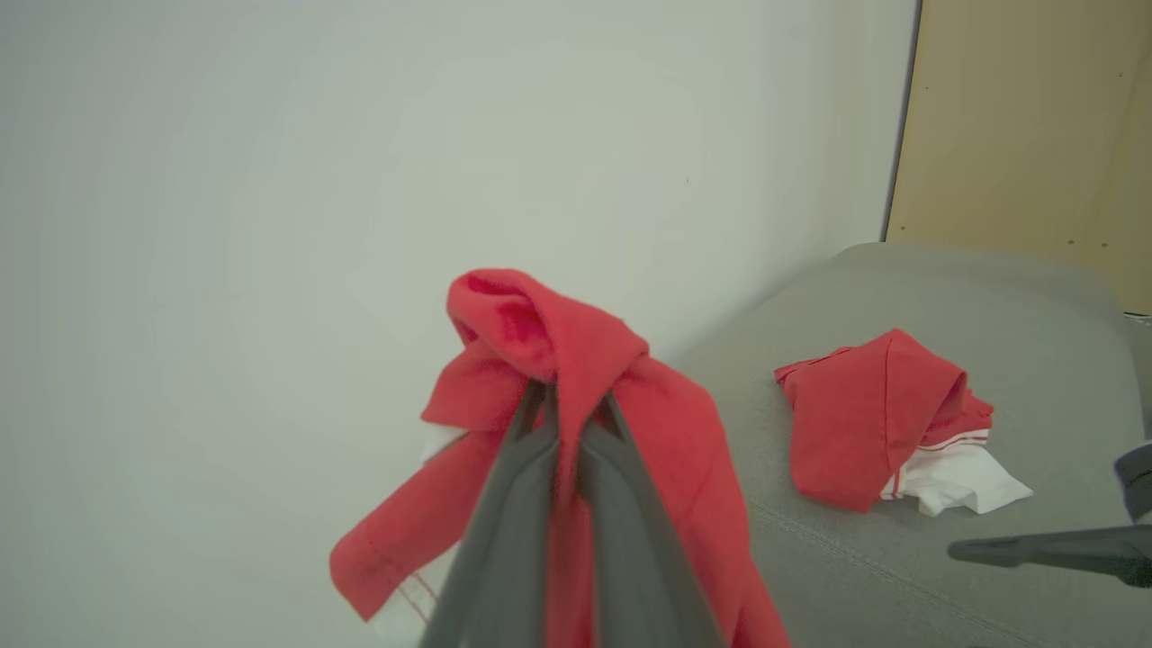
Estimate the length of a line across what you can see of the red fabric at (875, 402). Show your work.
Physical size ~ 16.3 cm
Opposite edges: (790, 461), (941, 358)
Size in the image = sqrt((941 - 790)**2 + (461 - 358)**2) = 183 px
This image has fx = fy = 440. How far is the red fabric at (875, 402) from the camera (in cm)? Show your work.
Distance = focal length * physical size / size in the image = 440 * 16.3 / 183 = 39.2 cm
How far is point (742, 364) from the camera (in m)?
0.630
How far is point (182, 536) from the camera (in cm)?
37.0
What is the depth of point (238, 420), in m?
0.381
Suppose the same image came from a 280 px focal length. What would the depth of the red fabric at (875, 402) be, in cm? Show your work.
Distance = focal length * physical size / size in the image = 280 * 16.3 / 183 = 24.9 cm
